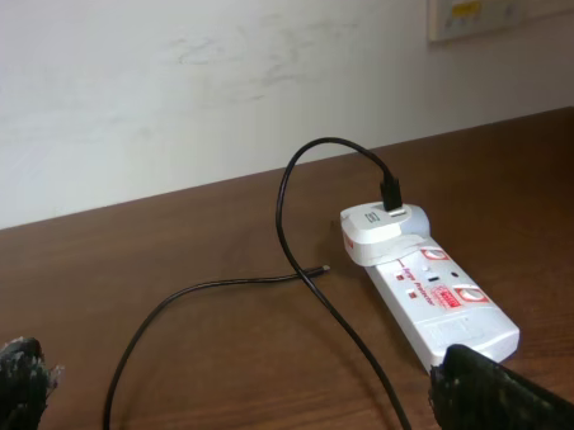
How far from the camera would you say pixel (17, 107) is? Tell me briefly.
20.4 inches.
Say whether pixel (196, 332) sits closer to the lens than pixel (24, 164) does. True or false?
True.
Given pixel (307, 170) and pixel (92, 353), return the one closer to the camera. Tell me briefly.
Should be pixel (92, 353).
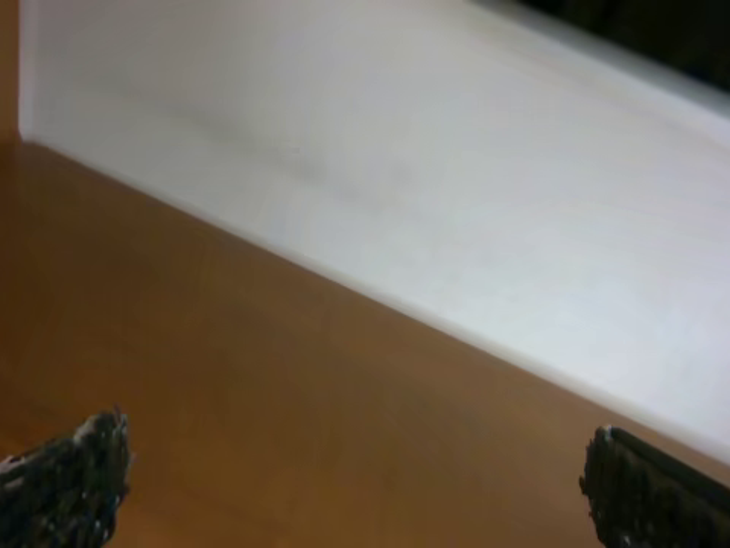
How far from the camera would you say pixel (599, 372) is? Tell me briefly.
27.0 inches.
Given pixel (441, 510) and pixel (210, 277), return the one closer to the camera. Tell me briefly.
Should be pixel (441, 510).
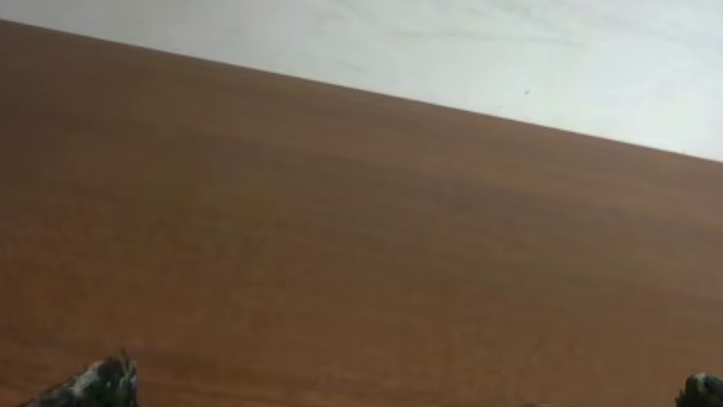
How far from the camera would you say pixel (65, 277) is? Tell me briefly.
13.5 inches.
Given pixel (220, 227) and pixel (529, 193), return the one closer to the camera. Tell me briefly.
Should be pixel (220, 227).
